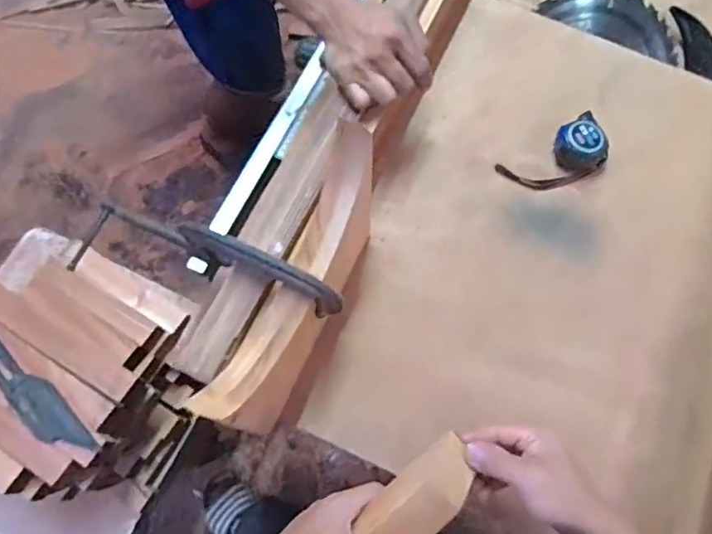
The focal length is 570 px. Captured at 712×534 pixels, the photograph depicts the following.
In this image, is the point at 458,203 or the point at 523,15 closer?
the point at 458,203

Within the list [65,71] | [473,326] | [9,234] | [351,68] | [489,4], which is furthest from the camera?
[65,71]

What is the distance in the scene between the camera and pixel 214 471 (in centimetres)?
145.2

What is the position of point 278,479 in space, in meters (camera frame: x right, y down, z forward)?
(-0.203, 0.557, 1.505)

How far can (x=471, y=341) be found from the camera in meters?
0.65

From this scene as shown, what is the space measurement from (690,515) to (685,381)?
14.2 centimetres

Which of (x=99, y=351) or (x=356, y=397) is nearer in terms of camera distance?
(x=356, y=397)

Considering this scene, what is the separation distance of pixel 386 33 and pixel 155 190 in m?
1.36

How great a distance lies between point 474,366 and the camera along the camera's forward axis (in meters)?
0.64

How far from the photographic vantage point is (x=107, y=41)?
2.01 m

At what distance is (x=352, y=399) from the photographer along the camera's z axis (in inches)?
24.18

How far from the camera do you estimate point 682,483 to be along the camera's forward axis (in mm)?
579

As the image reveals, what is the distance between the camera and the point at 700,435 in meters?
0.60

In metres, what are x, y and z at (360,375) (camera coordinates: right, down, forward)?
(0.005, 0.117, 0.620)

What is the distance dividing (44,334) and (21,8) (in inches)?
68.49

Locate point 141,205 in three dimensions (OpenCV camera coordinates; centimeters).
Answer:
(-65.2, -18.8, 176.2)

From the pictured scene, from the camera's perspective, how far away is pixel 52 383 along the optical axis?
0.82m

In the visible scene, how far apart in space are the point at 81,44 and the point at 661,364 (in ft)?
6.80

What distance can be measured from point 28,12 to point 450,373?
2.18 m

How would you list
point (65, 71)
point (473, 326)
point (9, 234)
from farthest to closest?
point (65, 71) > point (9, 234) > point (473, 326)

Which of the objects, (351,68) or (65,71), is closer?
(351,68)

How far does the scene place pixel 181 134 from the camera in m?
1.81

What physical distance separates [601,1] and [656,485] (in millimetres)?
639
